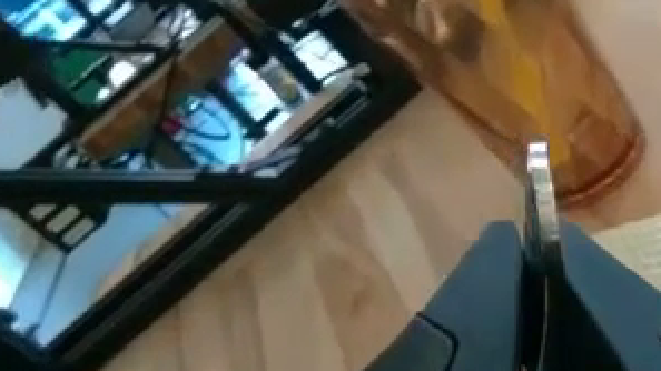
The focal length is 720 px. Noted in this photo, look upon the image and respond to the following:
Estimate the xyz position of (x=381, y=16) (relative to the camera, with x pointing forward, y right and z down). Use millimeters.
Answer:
(283, 21, -66)

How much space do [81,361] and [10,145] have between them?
139.7cm

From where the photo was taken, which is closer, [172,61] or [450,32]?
[450,32]

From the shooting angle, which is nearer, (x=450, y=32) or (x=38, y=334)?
(x=450, y=32)

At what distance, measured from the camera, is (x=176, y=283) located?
1.946 feet

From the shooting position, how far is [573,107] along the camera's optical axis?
302 mm

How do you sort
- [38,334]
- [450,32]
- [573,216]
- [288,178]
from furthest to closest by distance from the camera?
1. [38,334]
2. [288,178]
3. [573,216]
4. [450,32]

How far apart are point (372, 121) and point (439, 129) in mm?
87

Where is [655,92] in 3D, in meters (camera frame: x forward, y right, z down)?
(0.345, 0.165, -0.047)

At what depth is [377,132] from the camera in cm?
56.3

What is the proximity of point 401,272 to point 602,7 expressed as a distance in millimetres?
220

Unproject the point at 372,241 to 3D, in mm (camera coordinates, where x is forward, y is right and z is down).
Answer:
(446, 27, 33)

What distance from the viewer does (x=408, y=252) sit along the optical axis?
16.05 inches

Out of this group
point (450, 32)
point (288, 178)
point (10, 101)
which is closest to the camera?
point (450, 32)

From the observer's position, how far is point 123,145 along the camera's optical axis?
160.5 centimetres

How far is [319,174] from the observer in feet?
1.89

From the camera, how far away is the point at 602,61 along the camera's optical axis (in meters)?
0.31

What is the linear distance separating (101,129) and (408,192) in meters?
1.24

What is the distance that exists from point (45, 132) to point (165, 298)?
5.081 feet

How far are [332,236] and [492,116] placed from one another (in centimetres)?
20.4

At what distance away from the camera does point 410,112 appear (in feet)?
1.79

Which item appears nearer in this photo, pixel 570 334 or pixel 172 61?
pixel 570 334

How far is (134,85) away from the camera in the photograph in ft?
5.33
